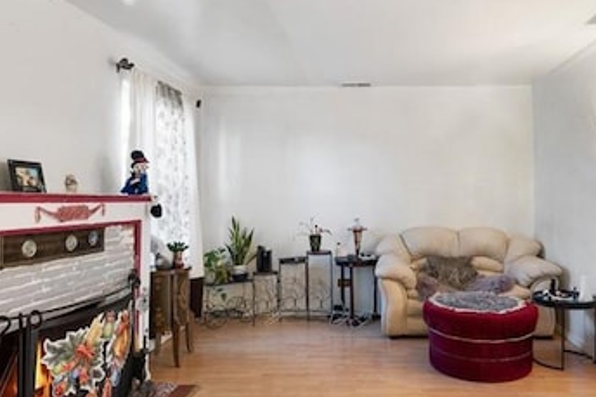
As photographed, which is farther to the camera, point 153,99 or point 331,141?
point 331,141

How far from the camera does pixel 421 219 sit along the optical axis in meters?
5.31

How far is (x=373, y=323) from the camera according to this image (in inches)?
198

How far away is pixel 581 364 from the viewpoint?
11.3 feet

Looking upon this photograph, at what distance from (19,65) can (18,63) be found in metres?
0.01

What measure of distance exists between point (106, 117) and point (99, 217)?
1.02 meters

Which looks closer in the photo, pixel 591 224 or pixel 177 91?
pixel 591 224

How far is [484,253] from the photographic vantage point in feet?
15.8

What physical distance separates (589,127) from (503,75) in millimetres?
1304

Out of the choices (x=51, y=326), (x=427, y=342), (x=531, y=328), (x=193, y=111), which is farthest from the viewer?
(x=193, y=111)

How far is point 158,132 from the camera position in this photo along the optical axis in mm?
4565

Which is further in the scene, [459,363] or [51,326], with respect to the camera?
[459,363]

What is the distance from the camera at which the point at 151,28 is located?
376 centimetres

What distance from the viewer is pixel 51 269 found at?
270 cm

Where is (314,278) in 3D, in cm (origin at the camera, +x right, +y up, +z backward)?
(24, -93, -546)

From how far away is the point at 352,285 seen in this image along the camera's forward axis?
521 centimetres

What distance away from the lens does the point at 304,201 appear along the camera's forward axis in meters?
5.59

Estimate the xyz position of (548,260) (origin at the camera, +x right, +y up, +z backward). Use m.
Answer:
(2.64, -0.66, -4.46)

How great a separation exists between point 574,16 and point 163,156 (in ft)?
12.1

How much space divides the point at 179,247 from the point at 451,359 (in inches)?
96.2

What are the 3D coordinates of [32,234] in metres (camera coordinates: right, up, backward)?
(-1.26, -0.18, -2.54)

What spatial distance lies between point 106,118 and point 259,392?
7.57 feet

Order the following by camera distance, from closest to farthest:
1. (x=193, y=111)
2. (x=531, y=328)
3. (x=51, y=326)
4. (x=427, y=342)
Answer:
(x=51, y=326) → (x=531, y=328) → (x=427, y=342) → (x=193, y=111)
